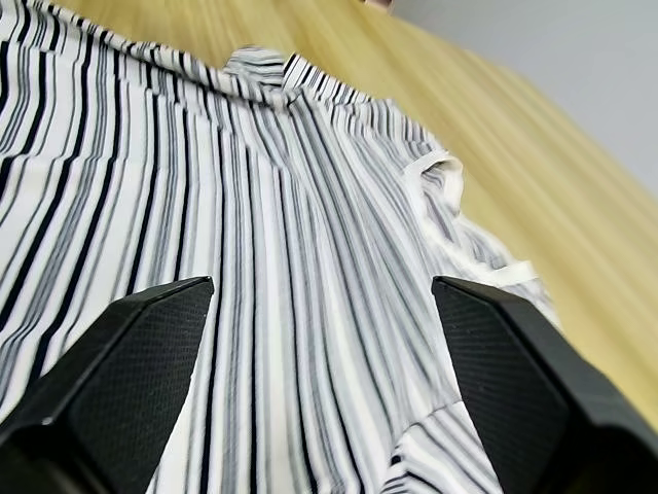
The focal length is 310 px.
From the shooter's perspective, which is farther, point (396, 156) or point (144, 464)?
point (396, 156)

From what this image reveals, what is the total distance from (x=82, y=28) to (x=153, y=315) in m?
0.30

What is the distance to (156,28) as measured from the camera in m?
0.30

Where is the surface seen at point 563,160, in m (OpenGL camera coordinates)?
(0.392, 0.175, -0.517)

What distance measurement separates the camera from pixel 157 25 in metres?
0.30

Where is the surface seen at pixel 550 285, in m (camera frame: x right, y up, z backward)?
(0.204, -0.018, -0.286)

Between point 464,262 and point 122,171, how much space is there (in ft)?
0.82

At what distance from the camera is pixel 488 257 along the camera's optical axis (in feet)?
0.89

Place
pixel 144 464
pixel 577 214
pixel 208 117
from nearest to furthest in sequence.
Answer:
pixel 144 464 < pixel 208 117 < pixel 577 214

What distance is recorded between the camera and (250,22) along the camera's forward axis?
377mm

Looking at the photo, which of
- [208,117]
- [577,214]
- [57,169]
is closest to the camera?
[57,169]

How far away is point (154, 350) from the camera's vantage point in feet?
0.23

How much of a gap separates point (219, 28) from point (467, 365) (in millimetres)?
415

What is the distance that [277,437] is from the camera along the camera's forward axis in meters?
0.14

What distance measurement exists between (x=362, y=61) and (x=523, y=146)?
0.28 metres

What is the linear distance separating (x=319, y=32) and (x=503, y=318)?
0.52 metres

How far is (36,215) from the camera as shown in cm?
15.4

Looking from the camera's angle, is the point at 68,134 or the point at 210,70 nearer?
the point at 68,134

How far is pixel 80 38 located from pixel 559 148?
67.0cm

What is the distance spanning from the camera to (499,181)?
376mm

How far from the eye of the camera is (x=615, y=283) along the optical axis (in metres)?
0.33

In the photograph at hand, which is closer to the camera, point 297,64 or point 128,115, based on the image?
point 128,115

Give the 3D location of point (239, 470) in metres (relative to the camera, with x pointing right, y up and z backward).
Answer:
(-0.036, -0.084, -0.129)
